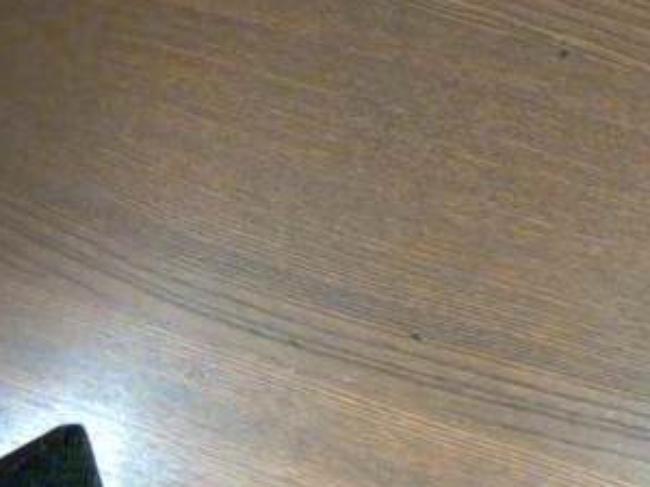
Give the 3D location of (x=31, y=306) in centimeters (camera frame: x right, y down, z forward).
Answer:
(-14.2, 3.0, 37.7)

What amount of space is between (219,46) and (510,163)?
0.467 feet

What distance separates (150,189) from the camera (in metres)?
0.35

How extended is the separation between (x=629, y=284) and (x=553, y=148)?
2.70 inches

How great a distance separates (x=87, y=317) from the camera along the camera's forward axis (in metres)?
0.37

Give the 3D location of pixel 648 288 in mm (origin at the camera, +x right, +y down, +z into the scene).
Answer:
(141, 20, 289)

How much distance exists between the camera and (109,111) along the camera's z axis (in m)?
0.35

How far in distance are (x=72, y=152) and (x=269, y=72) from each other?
0.346 ft

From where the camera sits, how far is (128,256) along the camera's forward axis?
0.36 metres

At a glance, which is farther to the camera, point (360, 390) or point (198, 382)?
point (198, 382)

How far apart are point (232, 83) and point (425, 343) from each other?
0.15 meters

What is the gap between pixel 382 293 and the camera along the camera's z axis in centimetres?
32.4

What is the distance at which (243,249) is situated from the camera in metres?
0.34

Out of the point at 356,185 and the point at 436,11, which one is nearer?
the point at 436,11

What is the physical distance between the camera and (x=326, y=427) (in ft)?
1.12

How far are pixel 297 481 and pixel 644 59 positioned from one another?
0.25 m

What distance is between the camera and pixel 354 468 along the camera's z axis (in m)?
0.34

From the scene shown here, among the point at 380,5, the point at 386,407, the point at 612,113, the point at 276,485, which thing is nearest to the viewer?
the point at 612,113

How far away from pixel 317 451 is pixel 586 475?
0.414 feet

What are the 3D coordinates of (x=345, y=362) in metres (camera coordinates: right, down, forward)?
(0.011, 0.055, 0.334)

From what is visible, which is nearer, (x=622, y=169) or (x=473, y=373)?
(x=622, y=169)

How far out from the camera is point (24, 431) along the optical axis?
0.39 metres

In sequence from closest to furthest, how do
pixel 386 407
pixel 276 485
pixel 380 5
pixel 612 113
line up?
pixel 612 113
pixel 380 5
pixel 386 407
pixel 276 485
